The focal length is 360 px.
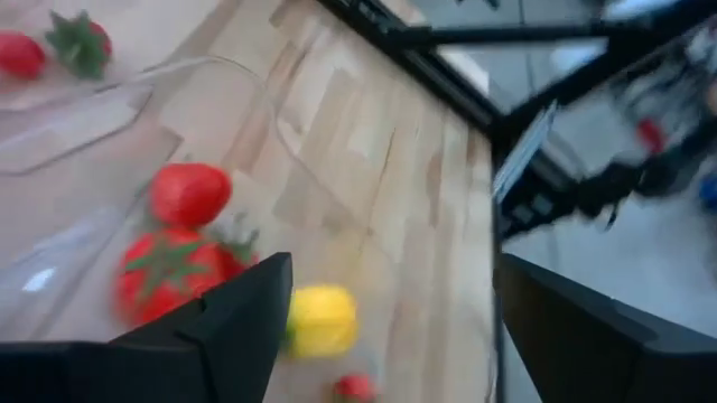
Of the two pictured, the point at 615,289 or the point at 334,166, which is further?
the point at 615,289

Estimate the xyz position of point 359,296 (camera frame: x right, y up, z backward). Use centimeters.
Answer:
(-0.2, -7.9, -31.7)

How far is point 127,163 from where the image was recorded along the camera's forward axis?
9.69 inches

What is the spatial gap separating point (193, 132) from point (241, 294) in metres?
0.247

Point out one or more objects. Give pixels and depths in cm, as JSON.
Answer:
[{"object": "red tomato", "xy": [168, 269], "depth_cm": 19.0}, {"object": "strawberry", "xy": [188, 193], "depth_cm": 22.2}]

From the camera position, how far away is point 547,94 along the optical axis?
0.532m

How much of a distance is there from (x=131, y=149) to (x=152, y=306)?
0.124 metres

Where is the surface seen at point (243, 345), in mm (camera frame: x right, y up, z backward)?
(-24, -28, -73)

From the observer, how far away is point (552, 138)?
0.670 metres

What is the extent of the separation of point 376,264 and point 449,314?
10.0 centimetres

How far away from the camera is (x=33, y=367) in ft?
0.113

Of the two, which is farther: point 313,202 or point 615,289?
point 615,289

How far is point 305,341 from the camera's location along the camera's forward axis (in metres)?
0.234

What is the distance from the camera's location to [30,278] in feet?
0.638

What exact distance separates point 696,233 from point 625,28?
241.76 inches

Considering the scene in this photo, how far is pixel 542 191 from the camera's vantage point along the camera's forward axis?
643mm

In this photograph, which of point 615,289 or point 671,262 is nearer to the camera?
point 615,289

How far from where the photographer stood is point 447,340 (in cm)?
35.8
